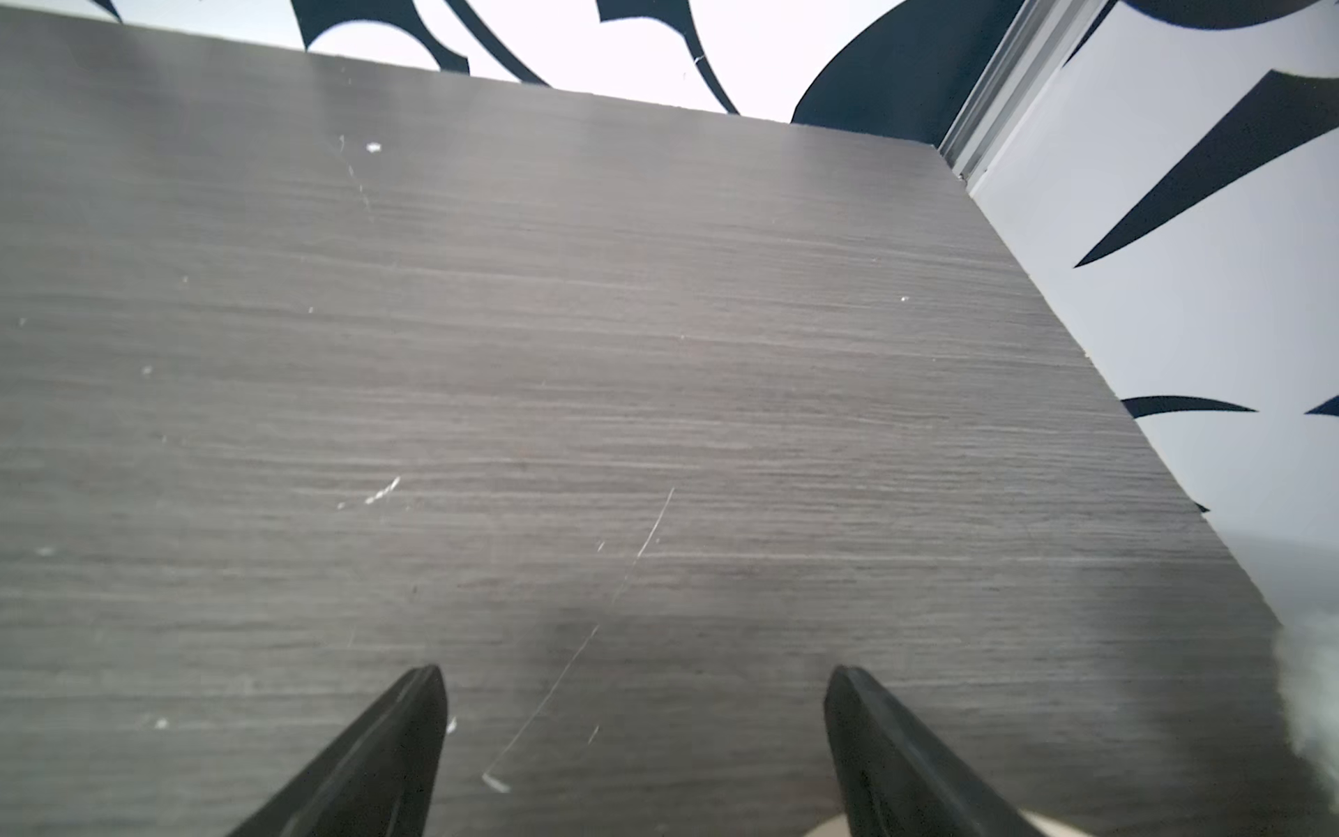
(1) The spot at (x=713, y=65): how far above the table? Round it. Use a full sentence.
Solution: The spot at (x=713, y=65) is 0.02 m above the table.
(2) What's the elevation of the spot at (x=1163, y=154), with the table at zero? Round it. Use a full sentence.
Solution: Relative to the table, the height of the spot at (x=1163, y=154) is 0.06 m.
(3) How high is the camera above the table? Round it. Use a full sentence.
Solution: The lens's height over the table is 0.15 m.
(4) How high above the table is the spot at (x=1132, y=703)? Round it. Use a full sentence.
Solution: Relative to the table, the height of the spot at (x=1132, y=703) is 0.00 m.
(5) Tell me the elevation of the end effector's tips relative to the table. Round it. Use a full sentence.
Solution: To bring its tips level with the table, the hand must descend 0.04 m.
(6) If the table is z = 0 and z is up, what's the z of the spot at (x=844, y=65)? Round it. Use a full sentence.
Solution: The spot at (x=844, y=65) is 0.04 m above the table.
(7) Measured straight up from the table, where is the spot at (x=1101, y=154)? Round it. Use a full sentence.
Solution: Relative to the table, the height of the spot at (x=1101, y=154) is 0.04 m.
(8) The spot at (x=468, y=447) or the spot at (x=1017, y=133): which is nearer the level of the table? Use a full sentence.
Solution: The one that's lower is the spot at (x=468, y=447).
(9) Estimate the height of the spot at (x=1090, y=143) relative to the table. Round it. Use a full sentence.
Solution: Measured up from the table, the spot at (x=1090, y=143) is at 0.04 m.
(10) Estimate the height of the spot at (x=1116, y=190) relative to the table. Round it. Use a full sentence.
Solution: The spot at (x=1116, y=190) is 0.03 m above the table.
